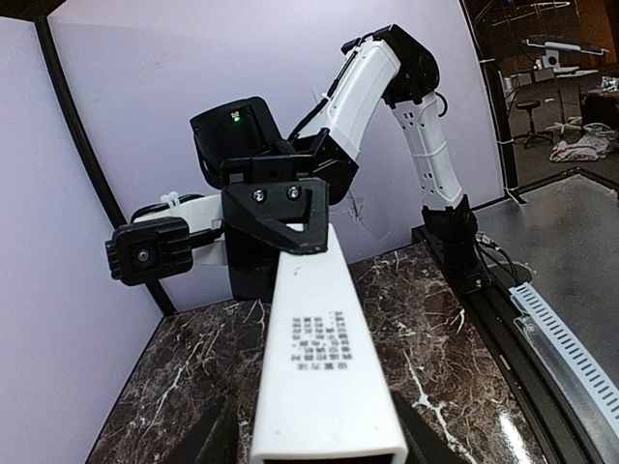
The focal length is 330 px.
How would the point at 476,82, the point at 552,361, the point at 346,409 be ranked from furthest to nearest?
the point at 476,82 > the point at 552,361 > the point at 346,409

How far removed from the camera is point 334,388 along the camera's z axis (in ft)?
0.219

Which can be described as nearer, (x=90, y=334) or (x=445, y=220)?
(x=445, y=220)

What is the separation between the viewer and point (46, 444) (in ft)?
1.256

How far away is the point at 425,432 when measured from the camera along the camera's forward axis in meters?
0.066

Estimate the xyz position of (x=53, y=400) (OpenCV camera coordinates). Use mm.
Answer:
(-464, 313, 445)

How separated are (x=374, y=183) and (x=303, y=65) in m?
0.322

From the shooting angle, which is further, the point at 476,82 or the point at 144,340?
the point at 144,340

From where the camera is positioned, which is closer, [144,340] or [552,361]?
[552,361]

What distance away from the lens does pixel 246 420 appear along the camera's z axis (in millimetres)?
451

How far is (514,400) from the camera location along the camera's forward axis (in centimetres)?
31.6

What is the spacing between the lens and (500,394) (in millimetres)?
333

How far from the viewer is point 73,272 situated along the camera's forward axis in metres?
0.620

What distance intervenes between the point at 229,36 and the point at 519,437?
0.870 m

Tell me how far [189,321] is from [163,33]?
71.1 centimetres

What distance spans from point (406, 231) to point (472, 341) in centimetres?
42.3

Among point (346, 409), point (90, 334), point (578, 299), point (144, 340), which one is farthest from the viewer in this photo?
point (144, 340)

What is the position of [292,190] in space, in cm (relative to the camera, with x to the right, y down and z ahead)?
(-0.5, -2.5, 19.5)

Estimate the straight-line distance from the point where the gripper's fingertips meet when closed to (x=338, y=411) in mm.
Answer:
37

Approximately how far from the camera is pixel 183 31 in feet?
2.089

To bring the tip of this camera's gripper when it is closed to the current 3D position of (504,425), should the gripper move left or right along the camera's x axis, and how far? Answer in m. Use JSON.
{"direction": "right", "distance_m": 0.236}

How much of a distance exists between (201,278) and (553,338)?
81.3 cm

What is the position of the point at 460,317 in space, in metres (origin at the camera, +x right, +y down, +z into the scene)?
(0.258, 0.136, 0.484)

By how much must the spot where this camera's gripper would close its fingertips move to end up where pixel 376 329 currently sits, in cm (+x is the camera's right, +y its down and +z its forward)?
(12.7, 11.0, 45.2)

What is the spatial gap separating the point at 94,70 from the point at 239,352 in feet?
2.550

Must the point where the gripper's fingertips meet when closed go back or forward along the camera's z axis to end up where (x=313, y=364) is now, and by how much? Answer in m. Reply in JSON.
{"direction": "back", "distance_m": 0.018}

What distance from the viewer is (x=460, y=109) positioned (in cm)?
68.7
